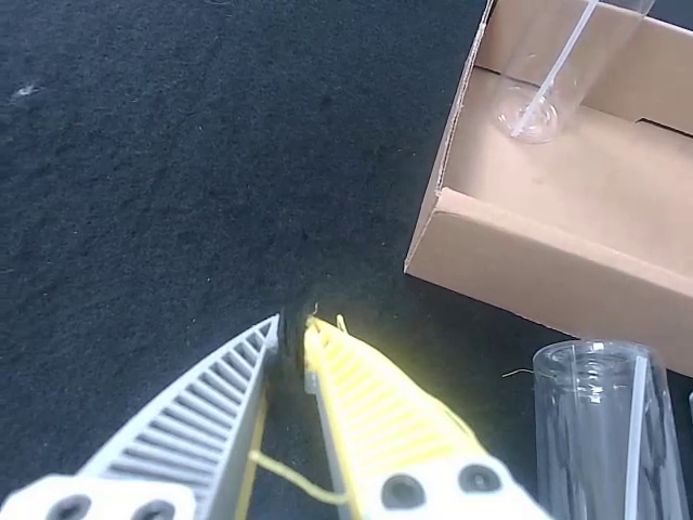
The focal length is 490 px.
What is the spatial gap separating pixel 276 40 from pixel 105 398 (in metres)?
0.21

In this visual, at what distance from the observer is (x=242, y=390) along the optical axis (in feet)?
0.34

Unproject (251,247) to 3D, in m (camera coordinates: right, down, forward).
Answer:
(-0.035, -0.003, 0.209)

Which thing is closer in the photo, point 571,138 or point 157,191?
point 157,191

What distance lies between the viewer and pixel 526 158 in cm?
25.5

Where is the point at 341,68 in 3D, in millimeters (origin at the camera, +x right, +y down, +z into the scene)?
(4, -102, 273)

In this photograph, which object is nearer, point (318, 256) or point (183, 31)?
point (318, 256)

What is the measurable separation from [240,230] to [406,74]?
0.14 m

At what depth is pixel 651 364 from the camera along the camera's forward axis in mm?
158

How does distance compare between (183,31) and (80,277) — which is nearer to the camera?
(80,277)

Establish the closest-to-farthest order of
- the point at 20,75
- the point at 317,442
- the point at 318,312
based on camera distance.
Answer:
1. the point at 317,442
2. the point at 318,312
3. the point at 20,75

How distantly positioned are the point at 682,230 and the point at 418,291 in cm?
14.3

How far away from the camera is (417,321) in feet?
0.66

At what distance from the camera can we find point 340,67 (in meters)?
0.27

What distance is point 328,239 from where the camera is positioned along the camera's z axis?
21.6cm

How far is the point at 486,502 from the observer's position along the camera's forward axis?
0.07 meters

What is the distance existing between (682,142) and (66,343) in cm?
32.1

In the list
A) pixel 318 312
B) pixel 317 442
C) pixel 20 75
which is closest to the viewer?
pixel 317 442

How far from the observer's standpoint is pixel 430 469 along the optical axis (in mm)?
75

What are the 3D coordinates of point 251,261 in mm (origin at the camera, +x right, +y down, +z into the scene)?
(-35, 3, 206)

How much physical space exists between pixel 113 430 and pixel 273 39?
8.53 inches

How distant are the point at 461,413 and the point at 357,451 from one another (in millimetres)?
110

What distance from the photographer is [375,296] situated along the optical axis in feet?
0.67
